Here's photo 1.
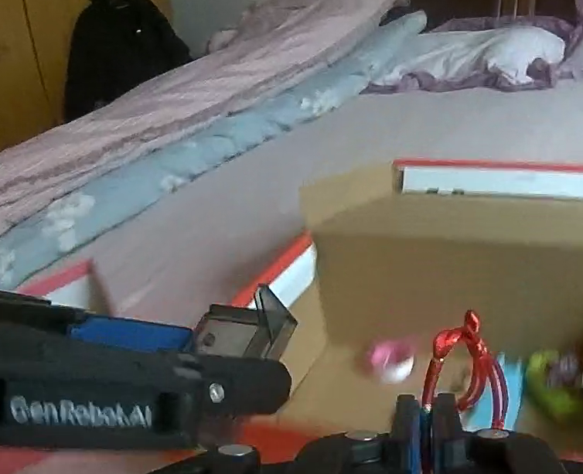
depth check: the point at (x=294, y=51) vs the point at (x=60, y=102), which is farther the point at (x=60, y=102)
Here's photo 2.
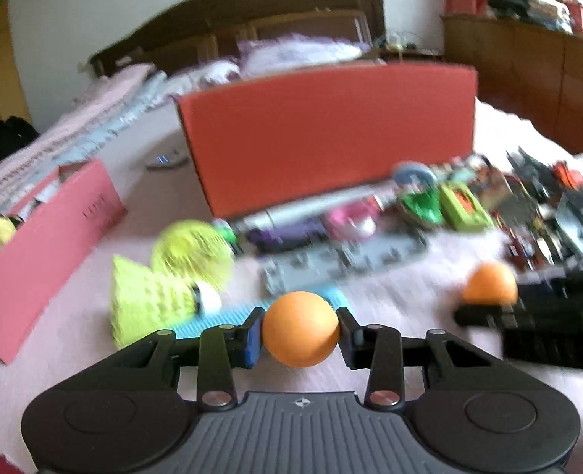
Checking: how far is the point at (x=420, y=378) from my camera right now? 0.5 ft
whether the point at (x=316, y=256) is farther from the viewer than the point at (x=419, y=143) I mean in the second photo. no
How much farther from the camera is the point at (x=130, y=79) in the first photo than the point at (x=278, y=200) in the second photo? 7.4 ft
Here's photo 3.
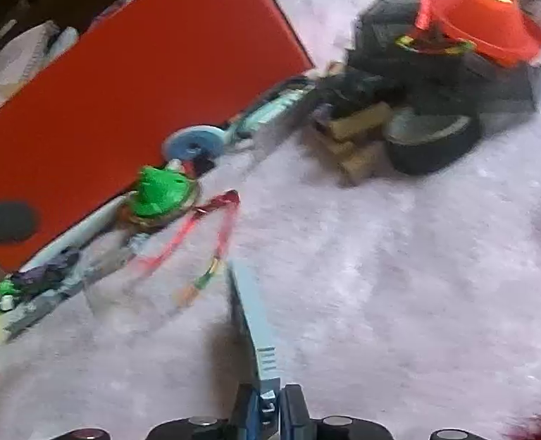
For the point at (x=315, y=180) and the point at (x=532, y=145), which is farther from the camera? the point at (x=315, y=180)
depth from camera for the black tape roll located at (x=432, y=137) 0.8 ft
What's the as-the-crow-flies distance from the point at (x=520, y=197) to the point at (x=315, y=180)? 0.4 ft
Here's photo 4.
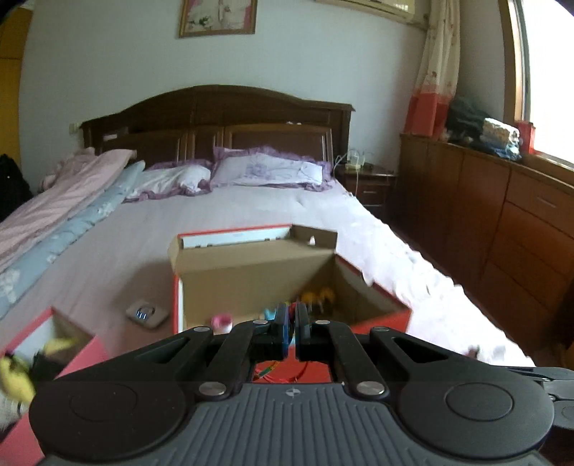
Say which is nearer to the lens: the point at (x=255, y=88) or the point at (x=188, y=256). the point at (x=188, y=256)
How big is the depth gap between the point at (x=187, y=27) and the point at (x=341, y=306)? 2.7 ft
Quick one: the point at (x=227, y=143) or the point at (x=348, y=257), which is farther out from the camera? the point at (x=227, y=143)
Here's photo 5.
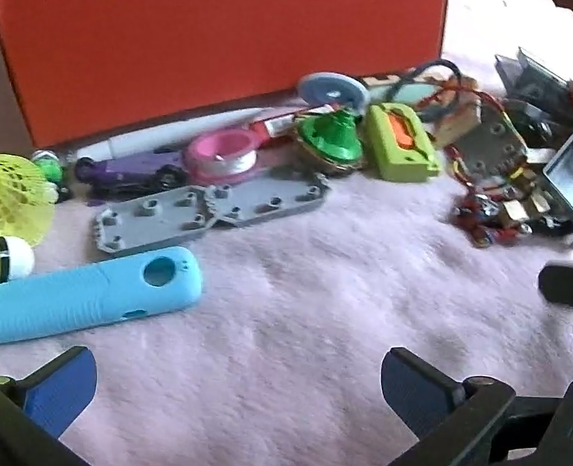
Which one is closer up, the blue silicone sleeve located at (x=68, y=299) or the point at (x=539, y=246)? the blue silicone sleeve located at (x=68, y=299)
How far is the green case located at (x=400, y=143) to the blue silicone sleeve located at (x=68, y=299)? 0.7 ft
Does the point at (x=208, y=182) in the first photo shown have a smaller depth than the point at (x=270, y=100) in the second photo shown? no
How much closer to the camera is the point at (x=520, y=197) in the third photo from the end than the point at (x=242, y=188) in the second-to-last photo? 4.2 ft
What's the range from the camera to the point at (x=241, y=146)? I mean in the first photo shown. 4.3 ft
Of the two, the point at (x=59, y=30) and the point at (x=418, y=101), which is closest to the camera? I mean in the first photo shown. the point at (x=418, y=101)
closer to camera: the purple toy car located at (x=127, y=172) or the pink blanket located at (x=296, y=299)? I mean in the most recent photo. the pink blanket
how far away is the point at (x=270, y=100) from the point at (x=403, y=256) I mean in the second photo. 0.6 ft
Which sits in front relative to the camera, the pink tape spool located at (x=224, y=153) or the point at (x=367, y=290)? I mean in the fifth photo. the point at (x=367, y=290)
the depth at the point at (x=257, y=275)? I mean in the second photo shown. 0.8 ft
